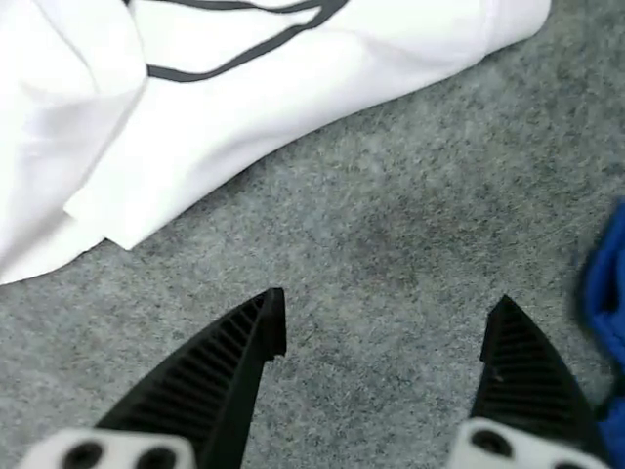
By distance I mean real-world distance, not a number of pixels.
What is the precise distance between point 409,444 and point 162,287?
0.123m

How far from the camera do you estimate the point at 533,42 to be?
0.131m

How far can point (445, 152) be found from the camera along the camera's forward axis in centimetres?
14.3

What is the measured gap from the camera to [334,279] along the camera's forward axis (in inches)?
6.32

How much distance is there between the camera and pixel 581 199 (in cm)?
15.1

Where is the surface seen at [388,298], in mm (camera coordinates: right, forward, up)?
(32, 164, -25)

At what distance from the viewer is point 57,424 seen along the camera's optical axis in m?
0.187

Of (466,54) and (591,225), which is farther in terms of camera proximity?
(591,225)

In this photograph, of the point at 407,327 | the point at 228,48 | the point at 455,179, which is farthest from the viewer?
the point at 407,327

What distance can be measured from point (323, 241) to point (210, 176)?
0.051 metres

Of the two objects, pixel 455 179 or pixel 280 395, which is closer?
pixel 455 179

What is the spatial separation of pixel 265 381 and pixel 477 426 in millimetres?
115

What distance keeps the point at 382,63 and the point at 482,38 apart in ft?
0.090

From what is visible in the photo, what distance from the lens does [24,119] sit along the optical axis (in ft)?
0.349

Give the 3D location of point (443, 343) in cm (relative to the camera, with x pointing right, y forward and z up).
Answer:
(5.5, 17.3, -4.4)

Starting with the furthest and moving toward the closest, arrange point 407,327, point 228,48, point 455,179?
point 407,327 → point 455,179 → point 228,48

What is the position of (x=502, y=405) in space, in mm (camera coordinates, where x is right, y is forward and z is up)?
(38, 84, -33)

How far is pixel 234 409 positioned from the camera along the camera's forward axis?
0.306ft

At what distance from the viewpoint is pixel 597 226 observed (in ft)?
0.509

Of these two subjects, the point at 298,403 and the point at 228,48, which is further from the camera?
the point at 298,403

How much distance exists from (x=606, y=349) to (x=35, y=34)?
22.0cm

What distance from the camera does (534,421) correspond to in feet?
0.260

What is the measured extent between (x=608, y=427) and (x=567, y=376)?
13.1 cm
